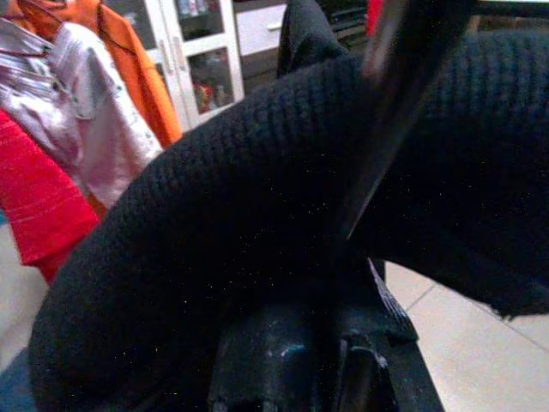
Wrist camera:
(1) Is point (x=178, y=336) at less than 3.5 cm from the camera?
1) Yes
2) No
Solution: 2
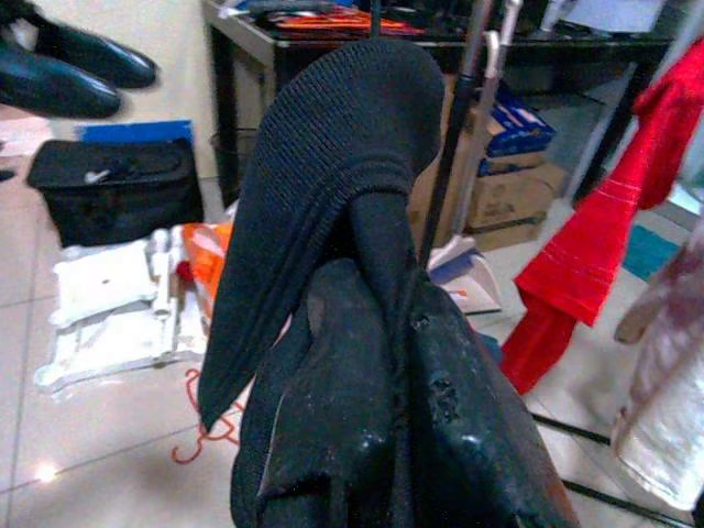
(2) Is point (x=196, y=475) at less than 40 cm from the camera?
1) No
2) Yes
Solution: 1
